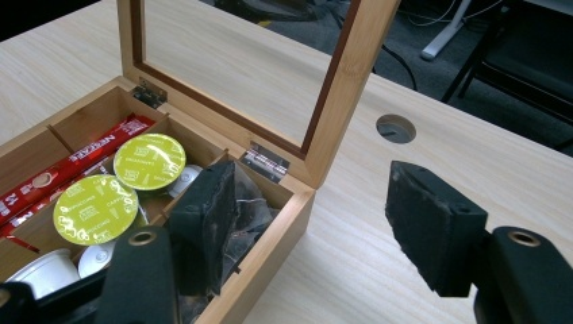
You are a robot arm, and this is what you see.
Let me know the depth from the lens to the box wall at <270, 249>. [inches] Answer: 7.7 in
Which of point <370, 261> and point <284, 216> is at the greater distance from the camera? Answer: Point <370, 261>
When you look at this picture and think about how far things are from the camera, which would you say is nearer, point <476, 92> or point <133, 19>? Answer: Point <133, 19>
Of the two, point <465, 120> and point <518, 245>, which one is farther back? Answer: Point <465, 120>
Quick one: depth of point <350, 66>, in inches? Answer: 6.9 in
